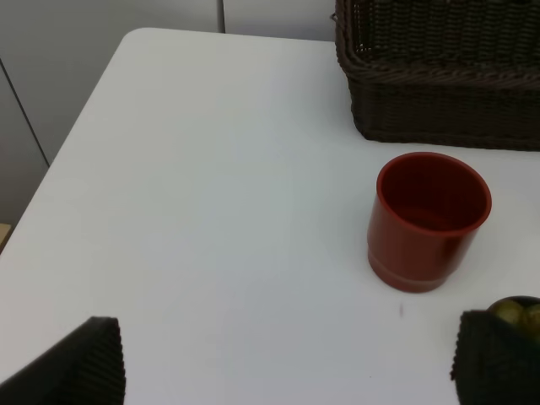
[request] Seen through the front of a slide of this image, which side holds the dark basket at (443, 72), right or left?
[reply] right
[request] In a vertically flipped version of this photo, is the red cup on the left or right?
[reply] right
